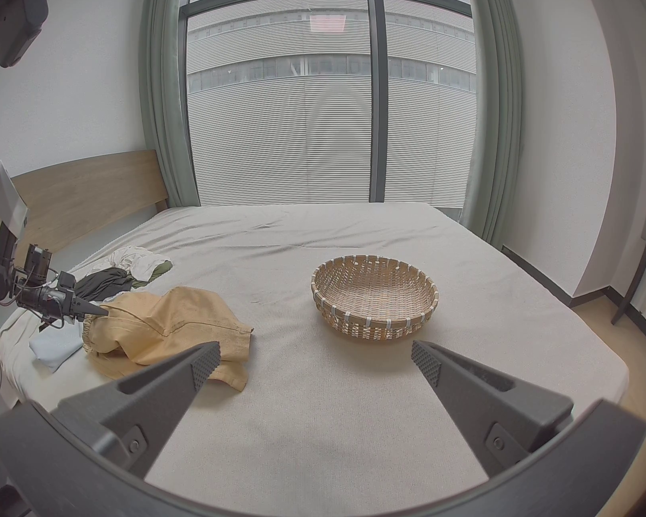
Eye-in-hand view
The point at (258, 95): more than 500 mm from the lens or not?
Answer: yes
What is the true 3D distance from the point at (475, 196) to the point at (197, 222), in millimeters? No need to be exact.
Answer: roughly 1809 mm
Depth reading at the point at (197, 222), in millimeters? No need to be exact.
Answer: roughly 1040 mm
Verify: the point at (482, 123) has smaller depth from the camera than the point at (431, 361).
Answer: no
